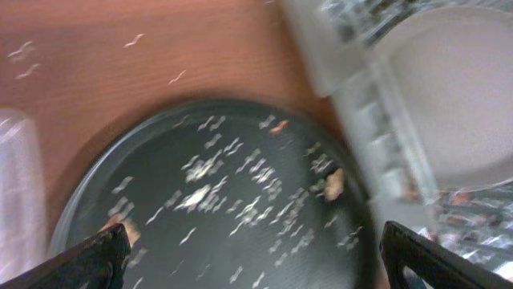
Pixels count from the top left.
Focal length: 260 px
What depth does the camera see the round black tray located at x=193, y=253 at (m)? No need to be exact. Format: JSON
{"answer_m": 0.29}
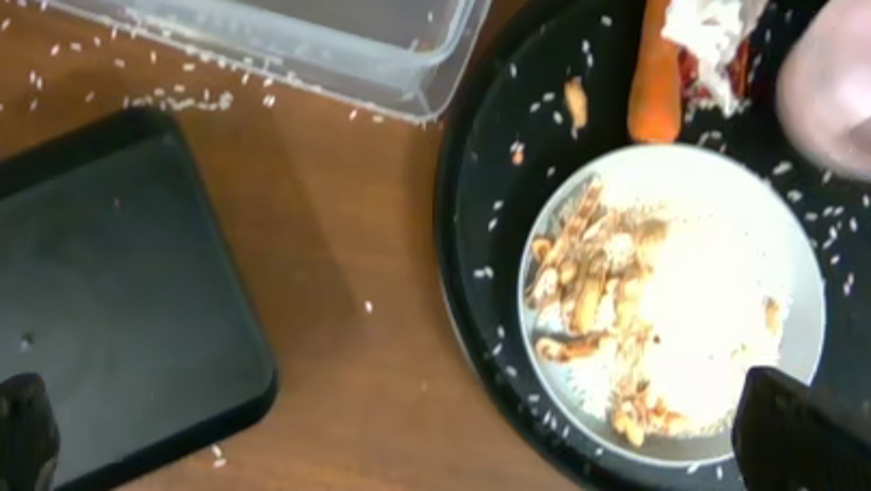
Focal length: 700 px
What depth does the camera see the round black tray located at x=569, y=40 at (m)? No need to be exact. Format: JSON
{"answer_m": 0.46}
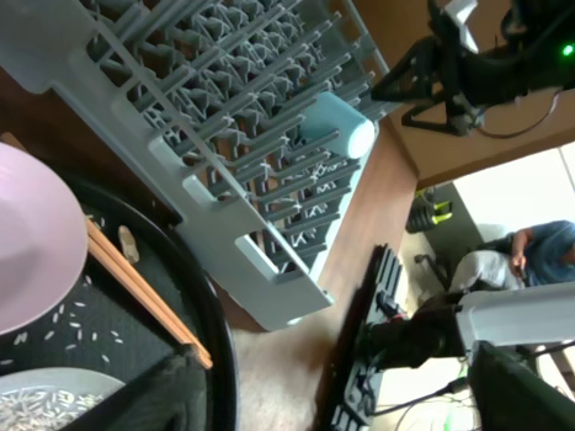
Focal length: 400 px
What depth does the camera see the round black tray located at x=104, y=309 at (m)? No need to be exact. Format: JSON
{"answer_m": 0.31}
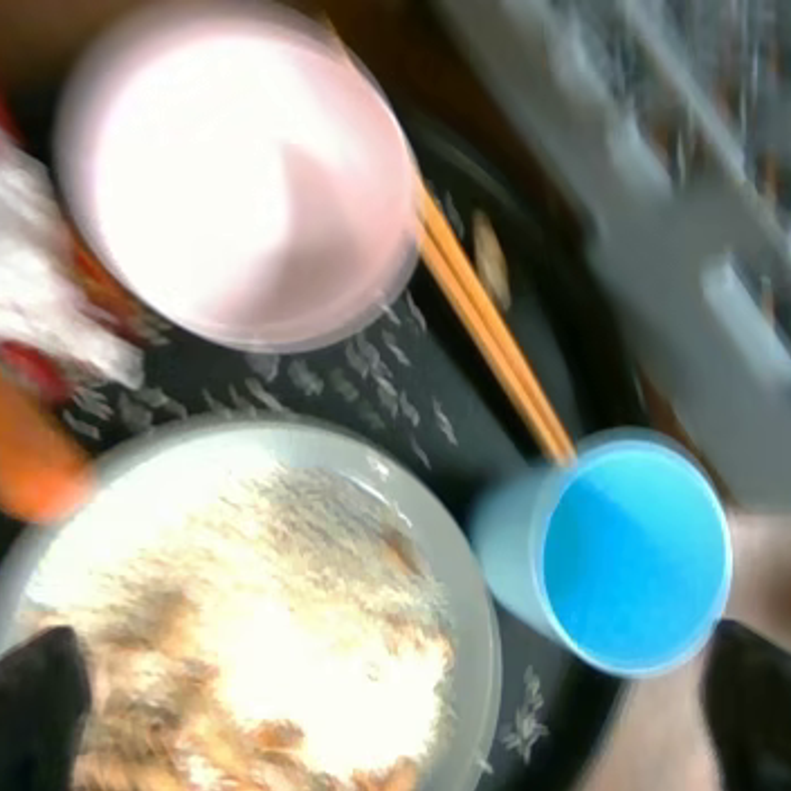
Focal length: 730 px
What depth does the camera see the bowl located at x=210, y=441 at (m)? No need to be exact. Format: JSON
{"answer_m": 0.27}
